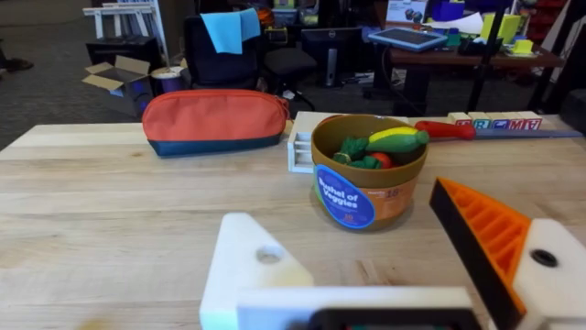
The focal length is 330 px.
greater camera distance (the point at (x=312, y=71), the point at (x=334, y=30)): The point at (x=334, y=30)
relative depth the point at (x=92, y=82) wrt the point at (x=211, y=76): 0.7 metres
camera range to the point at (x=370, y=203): 0.4 metres
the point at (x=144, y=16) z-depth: 3.2 metres
